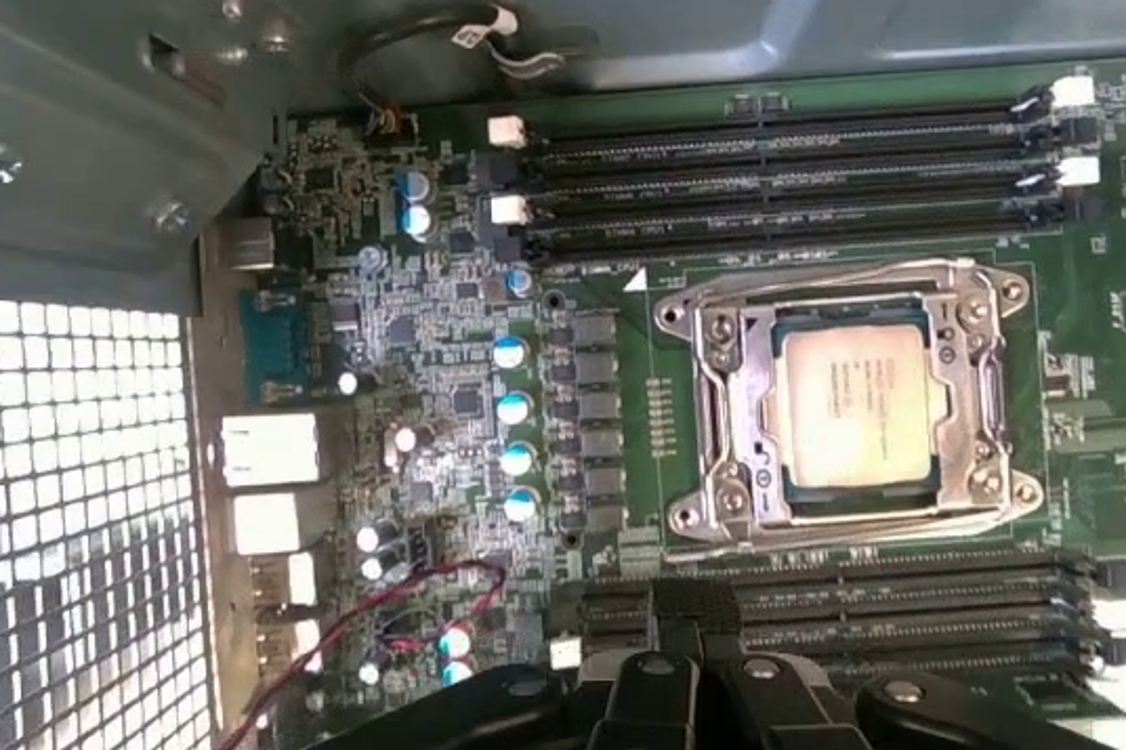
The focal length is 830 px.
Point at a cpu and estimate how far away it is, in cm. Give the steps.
Pixel: (856, 398)
Edges: (769, 406), (944, 406)
Size in pixels = 944 - 769 = 175 px
Real size ≈ 4.7 cm
Distance from the camera = focal length · real size / size in pixels = 830 · 4.7 / 175 = 22.3 cm
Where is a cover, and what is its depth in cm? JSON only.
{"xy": [717, 398], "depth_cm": 22.4}
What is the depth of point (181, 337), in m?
0.19
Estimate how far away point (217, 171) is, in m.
0.17
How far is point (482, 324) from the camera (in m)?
0.23
